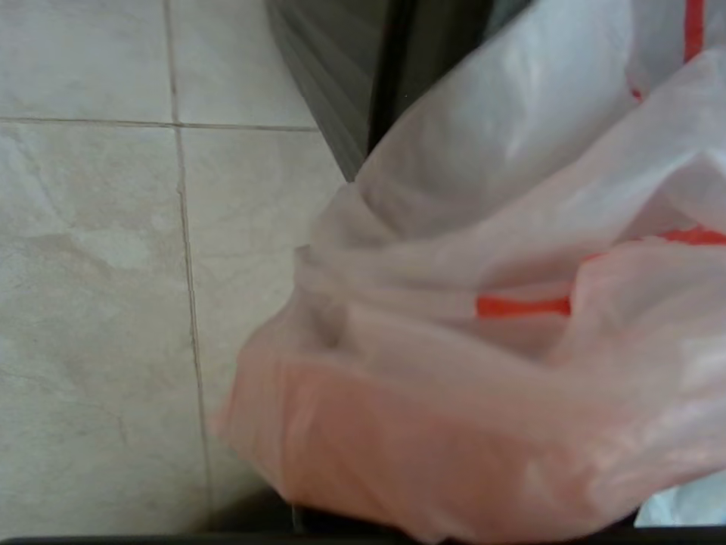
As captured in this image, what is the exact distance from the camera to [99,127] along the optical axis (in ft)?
1.040

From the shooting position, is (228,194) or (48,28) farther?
(228,194)

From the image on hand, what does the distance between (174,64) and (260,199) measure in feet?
0.343

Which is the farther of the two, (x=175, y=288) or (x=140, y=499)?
(x=140, y=499)

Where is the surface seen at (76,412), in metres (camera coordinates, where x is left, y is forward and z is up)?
(0.238, 0.414, -0.116)

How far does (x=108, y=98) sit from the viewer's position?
0.312 metres

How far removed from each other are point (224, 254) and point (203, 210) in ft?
0.131

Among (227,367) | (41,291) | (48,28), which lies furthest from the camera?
(227,367)

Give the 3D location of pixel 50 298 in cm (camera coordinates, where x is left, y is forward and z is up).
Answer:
(22.5, 36.1, -1.9)

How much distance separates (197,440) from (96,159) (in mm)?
273

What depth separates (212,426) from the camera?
1.524 ft

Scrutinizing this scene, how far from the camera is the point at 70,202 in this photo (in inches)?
13.14

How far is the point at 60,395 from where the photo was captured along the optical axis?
402mm

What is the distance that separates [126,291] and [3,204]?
3.72 inches

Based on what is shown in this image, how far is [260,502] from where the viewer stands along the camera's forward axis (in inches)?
20.97

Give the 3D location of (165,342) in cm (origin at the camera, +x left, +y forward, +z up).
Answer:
(16.1, 40.7, -5.8)

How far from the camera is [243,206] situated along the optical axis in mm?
371

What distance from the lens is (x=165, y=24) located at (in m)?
0.303

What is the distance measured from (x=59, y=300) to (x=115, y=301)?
36 mm

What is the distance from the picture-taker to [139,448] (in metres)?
0.452

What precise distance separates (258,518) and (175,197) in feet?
1.225

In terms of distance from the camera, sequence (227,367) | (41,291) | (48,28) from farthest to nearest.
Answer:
(227,367), (41,291), (48,28)

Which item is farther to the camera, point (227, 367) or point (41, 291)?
point (227, 367)
